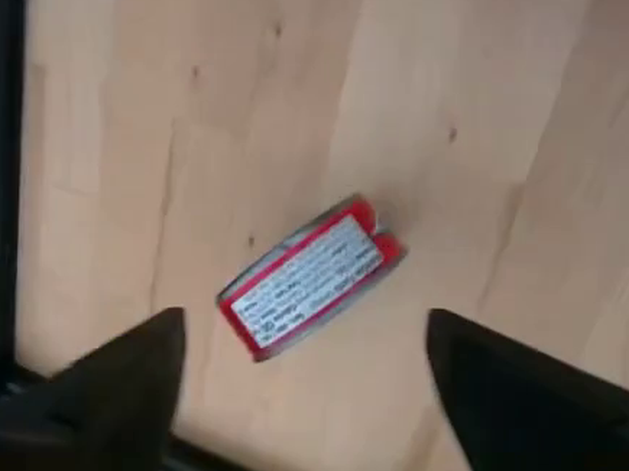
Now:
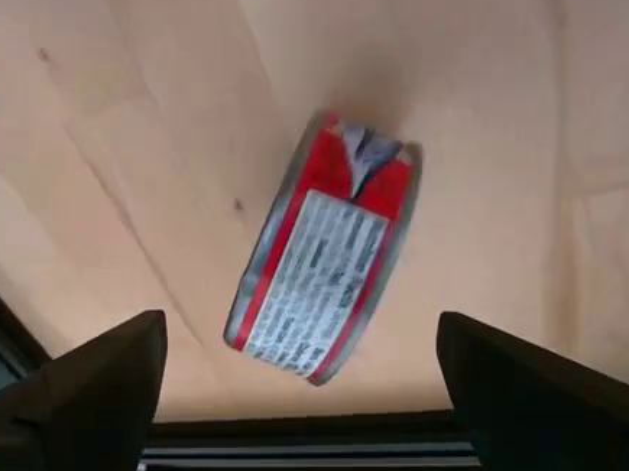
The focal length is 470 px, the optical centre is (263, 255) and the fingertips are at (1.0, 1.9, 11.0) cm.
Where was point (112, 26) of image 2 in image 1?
[253, 82]
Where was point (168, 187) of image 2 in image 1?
[213, 200]
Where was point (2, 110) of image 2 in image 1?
[140, 85]
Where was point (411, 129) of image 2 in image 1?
[406, 238]
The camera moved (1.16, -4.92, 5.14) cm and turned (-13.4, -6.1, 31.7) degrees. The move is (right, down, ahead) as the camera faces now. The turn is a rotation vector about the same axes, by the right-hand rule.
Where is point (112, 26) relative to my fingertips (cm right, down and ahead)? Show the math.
Match in image 1: (253, 82)
Lens distortion: small
Corrected for the turn = (253, 82) rotated by (13.4, 6.1, -31.7) degrees = (171, -27)
Shift in x = 171 − 112 = 59 px
Pixels from centre = 171 − 263 = -92 px
Depth = (focal length × move right − pixels from centre × move ahead) / shift = (470 × 1.16 − (-92) × 5.14) / 59 = (545.2 − (-472.88)) / 59 = 1018.08 / 59 = 17.3 cm
Right of the camera = (x − centre x) × depth / focal length = (112 − 263) × 17.3 / 470 = -5.6 cm
Down from the camera = (y − centre y) × depth / focal length = (26 − 255) × 17.3 / 470 = -8.4 cm
Offset = (right, down, depth) − fingertips = (-5.6, -8.4, 17.3) − (1.0, 1.9, 11.0) = (-6.6, -10.3, 6.3) cm
Would the fingertips close on that exact spot? no
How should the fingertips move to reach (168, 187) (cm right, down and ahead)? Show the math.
Match in image 1: (213, 200)
Lens distortion: small
Corrected for the turn = (213, 200) rotated by (13.4, 6.1, -31.7) degrees = (207, 113)
Shift in y = 113 − 187 = -74 px
Pixels from centre = 113 − 255 = -142 px
Depth = (focal length × move down − pixels from centre × move ahead) / shift = (470 × (-4.92) − (-142) × 5.14) / (-74) = (-2312.4 − (-729.88)) / (-74) = -1582.52 / (-74) = 21.4 cm
Right of the camera = (x − centre x) × depth / focal length = (168 − 263) × 21.4 / 470 = -4.3 cm
Down from the camera = (y − centre y) × depth / focal length = (187 − 255) × 21.4 / 470 = -3.1 cm
Offset = (right, down, depth) − fingertips = (-4.3, -3.1, 21.4) − (1.0, 1.9, 11.0) = (-5.3, -5.0, 10.4) cm
Would the fingertips close on that exact spot? no
